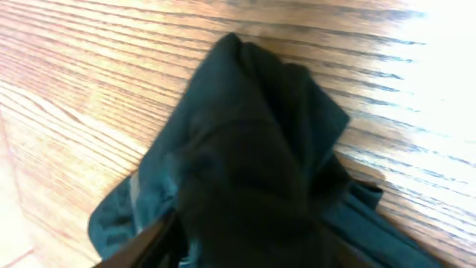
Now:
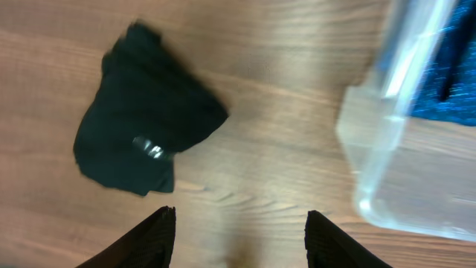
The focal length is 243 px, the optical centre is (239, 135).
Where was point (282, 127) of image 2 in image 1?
out of view
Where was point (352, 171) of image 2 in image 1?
out of view
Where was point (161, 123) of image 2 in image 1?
out of view
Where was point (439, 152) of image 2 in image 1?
out of view
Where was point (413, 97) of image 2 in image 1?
out of view
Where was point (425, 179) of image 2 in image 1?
out of view
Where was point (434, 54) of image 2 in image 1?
out of view
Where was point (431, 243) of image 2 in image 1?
out of view
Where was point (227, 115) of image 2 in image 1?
out of view
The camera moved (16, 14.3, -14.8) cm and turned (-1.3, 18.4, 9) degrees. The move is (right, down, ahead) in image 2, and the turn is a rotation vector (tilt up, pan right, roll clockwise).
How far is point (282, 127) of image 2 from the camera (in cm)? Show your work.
In image 1: out of view, so can't triangulate
Estimated depth ≈ 30.6 cm
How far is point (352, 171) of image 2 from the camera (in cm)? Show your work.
In image 1: out of view, so can't triangulate
Estimated depth ≈ 32.0 cm
